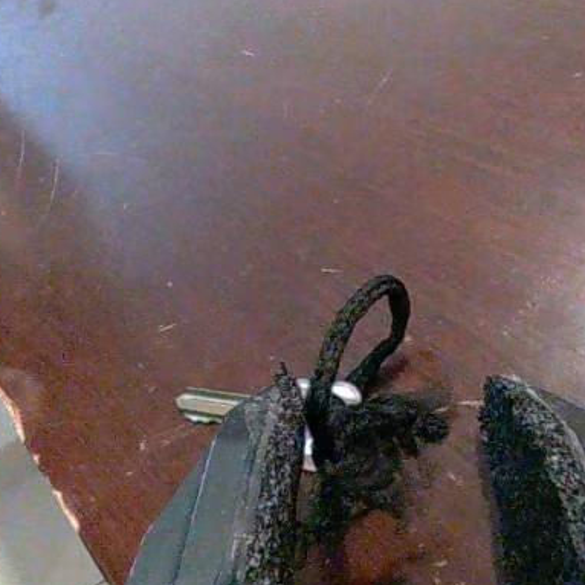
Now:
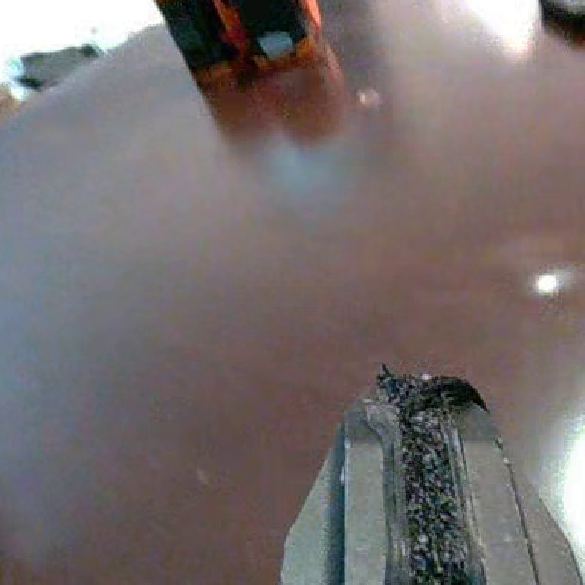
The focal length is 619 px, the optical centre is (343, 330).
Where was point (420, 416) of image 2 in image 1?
on the gripper
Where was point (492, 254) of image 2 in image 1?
out of view
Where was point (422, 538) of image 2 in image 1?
on the gripper
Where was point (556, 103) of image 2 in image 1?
out of view
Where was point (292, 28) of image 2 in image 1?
out of view
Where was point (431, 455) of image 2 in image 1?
on the gripper
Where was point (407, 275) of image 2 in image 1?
out of view
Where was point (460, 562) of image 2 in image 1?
on the gripper
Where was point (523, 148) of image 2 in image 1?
out of view
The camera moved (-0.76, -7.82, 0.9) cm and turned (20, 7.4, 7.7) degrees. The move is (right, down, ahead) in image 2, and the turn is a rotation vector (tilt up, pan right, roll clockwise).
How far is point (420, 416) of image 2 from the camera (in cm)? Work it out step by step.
Match in image 1: it moves with the camera, so can't triangulate
Depth by eye ≈ 8.9 cm
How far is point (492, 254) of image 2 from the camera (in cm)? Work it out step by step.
Match in image 1: out of view, so can't triangulate
Depth by eye ≈ 24.3 cm
